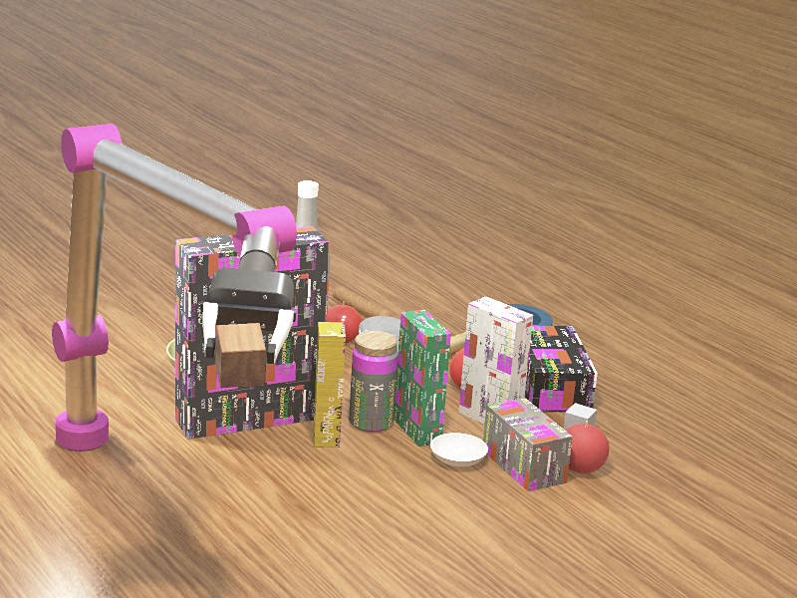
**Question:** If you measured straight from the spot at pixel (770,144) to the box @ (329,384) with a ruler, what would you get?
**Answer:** Approx. 1.90m.

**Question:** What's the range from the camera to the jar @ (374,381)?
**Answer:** Approx. 2.15m.

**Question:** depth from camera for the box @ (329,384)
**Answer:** Approx. 2.10m.

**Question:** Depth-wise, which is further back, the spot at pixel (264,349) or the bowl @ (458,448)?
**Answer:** The bowl @ (458,448).

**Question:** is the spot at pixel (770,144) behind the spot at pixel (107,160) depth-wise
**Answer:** Yes.

